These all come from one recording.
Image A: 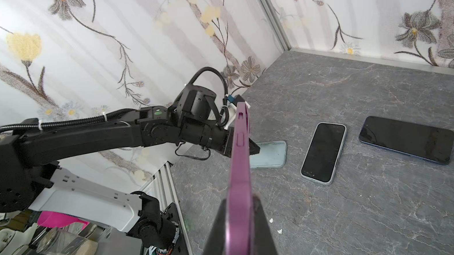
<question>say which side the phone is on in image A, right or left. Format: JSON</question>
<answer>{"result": "right"}</answer>
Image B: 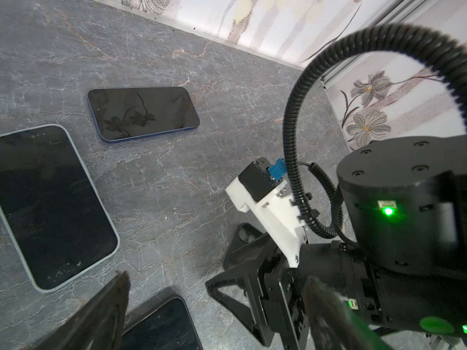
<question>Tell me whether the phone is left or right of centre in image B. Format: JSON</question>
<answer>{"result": "left"}</answer>
